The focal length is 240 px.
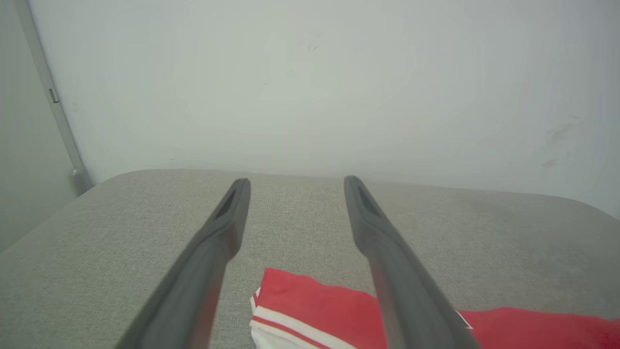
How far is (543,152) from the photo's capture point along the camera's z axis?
26.81 inches

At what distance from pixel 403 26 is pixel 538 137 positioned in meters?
0.518

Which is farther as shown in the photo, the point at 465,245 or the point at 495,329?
the point at 465,245

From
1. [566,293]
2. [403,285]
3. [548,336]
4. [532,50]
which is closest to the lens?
[403,285]

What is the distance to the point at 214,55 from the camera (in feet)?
1.884

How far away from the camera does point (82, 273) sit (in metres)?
0.260

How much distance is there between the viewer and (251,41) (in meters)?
0.560

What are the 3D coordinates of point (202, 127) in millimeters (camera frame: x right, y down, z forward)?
(-294, -108, 655)

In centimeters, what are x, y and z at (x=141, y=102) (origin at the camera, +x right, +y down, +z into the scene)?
(-44.7, -17.2, 62.6)

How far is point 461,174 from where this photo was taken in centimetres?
71.3

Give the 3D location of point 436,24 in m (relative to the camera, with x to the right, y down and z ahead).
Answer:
(0.299, -0.331, 0.547)

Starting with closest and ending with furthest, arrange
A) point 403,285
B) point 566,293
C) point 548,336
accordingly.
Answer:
1. point 403,285
2. point 548,336
3. point 566,293

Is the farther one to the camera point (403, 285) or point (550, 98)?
point (550, 98)

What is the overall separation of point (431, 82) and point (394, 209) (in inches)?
15.03

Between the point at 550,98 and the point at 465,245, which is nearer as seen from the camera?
the point at 465,245

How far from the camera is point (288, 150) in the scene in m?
0.679

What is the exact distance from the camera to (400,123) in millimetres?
645

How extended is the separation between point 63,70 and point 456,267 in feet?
3.156

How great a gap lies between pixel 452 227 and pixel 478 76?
0.440 m

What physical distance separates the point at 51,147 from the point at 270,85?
62.7 centimetres

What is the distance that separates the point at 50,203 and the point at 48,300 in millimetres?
607

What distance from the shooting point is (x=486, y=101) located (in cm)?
61.9

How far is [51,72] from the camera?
0.588m
